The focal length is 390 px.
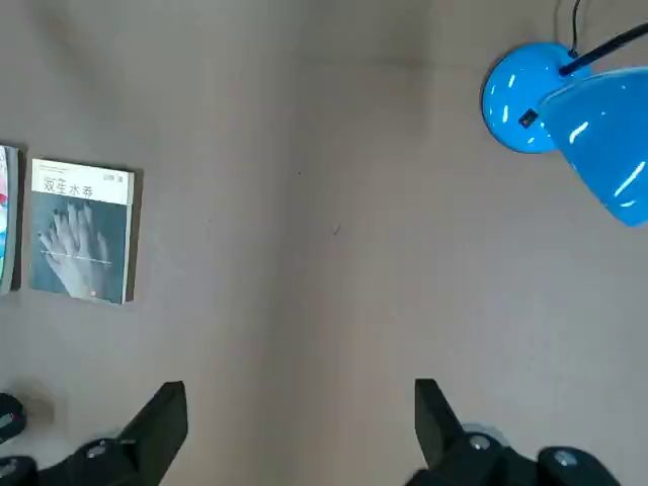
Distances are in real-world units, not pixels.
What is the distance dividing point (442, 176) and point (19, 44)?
0.666 meters

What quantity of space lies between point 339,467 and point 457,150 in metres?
0.514

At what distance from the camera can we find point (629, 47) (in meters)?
0.495

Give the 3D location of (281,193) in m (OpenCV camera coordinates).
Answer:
(-0.064, -0.074, 0.576)

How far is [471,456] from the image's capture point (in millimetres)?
91

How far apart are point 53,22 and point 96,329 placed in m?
0.477

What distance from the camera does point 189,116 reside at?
57.8 centimetres

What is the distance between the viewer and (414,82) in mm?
534

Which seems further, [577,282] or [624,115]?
[577,282]

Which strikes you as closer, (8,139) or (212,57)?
(212,57)

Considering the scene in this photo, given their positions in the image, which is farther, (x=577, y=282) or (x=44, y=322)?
(x=44, y=322)

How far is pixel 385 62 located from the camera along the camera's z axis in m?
0.535

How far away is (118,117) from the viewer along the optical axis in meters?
0.591

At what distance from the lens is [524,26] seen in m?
0.508

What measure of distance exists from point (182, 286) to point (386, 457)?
41.4 cm

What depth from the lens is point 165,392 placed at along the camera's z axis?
127 millimetres

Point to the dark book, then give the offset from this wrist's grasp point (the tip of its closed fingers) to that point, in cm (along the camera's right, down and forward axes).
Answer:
[81, 230], offset (-37.5, -7.7, 45.6)

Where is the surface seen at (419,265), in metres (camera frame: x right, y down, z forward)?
(0.136, 0.030, 0.565)
